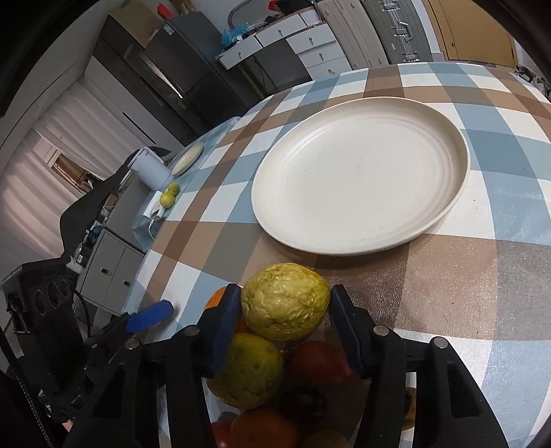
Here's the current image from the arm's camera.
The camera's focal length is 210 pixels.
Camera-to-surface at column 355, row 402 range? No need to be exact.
Around 4in.
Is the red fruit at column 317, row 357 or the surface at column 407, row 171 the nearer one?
The red fruit at column 317, row 357.
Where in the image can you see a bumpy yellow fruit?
column 284, row 302
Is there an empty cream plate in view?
Yes.
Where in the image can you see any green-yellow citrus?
column 250, row 372
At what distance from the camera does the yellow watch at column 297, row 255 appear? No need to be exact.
Not in this picture.
